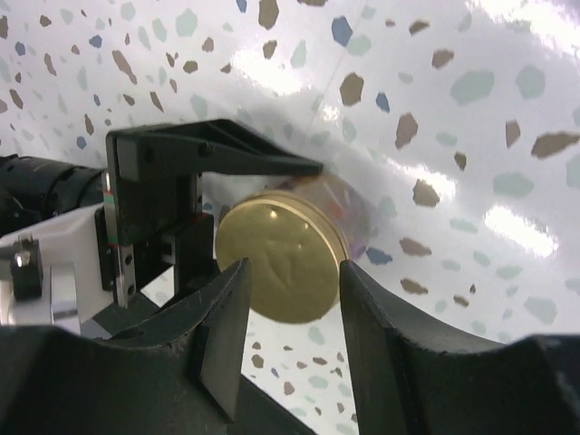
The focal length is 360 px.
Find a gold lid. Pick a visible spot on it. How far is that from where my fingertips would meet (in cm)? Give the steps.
Where the fingertips would meet: pixel (293, 266), depth ≈ 14.9 cm
Gold lid: pixel (293, 245), depth ≈ 19.3 cm
Forward = object depth − fingertip depth = 19.3 − 14.9 = 4.4 cm
Right of the fingertips ≈ -0.1 cm
Down from the fingertips ≈ -0.6 cm
Straight-line distance = √(forward² + right² + down²) = √(4.4² + (-0.1)² + (-0.6)²) = 4.4 cm
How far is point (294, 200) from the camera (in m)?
0.193
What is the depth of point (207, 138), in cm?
23.2
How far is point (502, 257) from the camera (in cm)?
21.3
